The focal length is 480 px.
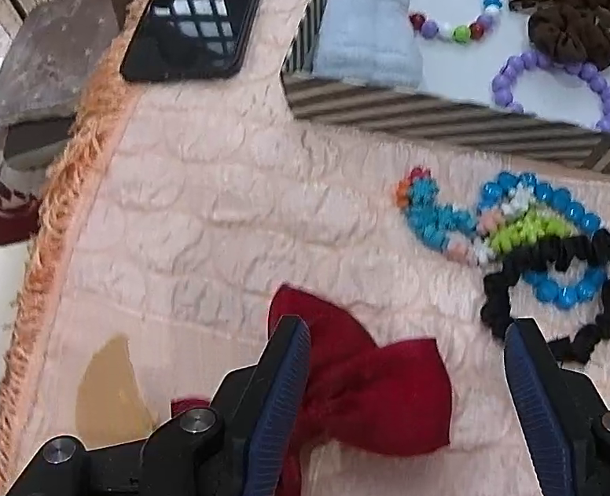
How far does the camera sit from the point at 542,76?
0.228 metres

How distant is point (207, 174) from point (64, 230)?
0.086m

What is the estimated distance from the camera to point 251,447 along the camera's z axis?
0.081 metres

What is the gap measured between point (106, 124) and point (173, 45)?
6.0 centimetres

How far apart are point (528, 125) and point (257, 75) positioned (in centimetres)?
14.5

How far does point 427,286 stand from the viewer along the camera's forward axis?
0.202 meters

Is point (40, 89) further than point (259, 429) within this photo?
Yes

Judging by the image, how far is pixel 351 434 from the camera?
168mm

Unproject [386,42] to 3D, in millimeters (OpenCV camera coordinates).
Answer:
(35, -94, 205)

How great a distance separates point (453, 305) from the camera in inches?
7.76

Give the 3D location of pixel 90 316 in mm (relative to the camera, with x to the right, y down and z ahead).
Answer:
(-104, 33, 217)

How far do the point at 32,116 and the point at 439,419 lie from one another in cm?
74.5

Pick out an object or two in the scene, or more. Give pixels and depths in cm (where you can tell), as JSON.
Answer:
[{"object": "purple bead bracelet", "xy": [561, 91]}, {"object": "multicolored bead bracelet", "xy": [455, 5]}, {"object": "brown scrunchie", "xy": [600, 24], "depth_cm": 21.5}, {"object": "black scrunchie", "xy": [561, 299], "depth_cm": 18.4}, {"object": "red bow", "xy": [380, 386], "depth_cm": 17.5}, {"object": "pale blue folded cloth", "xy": [369, 32], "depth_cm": 20.5}]

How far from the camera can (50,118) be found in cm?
67.0

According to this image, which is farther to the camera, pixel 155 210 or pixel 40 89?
pixel 40 89

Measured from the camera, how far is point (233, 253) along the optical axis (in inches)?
8.67

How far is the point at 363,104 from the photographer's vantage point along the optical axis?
21.0cm

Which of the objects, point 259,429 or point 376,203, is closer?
point 259,429
